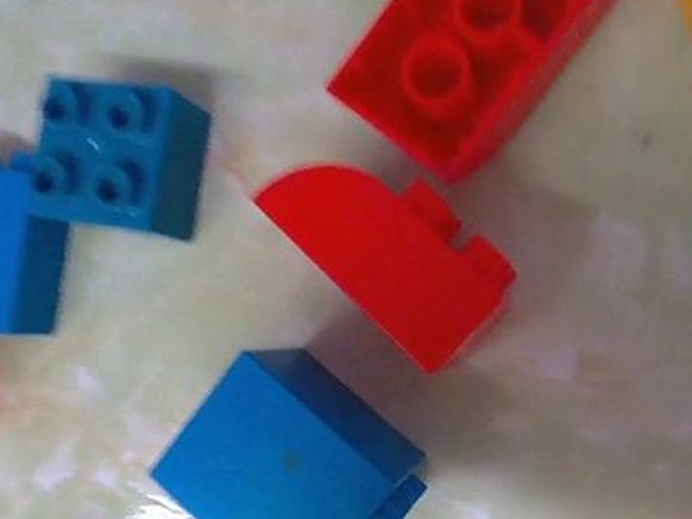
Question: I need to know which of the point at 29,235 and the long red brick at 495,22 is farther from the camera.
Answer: the point at 29,235

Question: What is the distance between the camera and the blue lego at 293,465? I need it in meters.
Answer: 0.127 meters

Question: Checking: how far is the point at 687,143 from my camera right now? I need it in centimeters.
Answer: 14.1 centimeters

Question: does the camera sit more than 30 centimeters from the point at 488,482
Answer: no

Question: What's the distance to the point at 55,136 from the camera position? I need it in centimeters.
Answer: 16.2 centimeters

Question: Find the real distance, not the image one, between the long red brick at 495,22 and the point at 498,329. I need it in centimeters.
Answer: 6.3 centimeters

